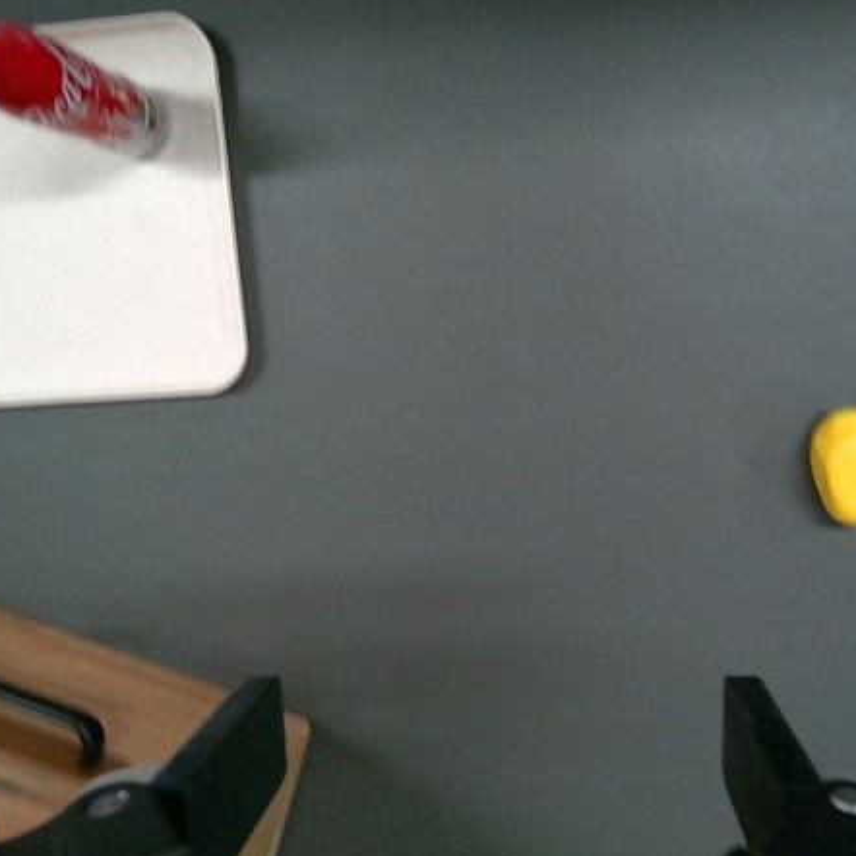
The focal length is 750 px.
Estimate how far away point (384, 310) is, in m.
0.547
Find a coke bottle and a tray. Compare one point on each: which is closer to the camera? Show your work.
Coke bottle: pixel (49, 78), depth ~ 42.3 cm
Tray: pixel (70, 260), depth ~ 55.3 cm
Comparison: 42.3 < 55.3
Closer to the camera: coke bottle
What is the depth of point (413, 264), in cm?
54.0
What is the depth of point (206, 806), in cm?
11.2
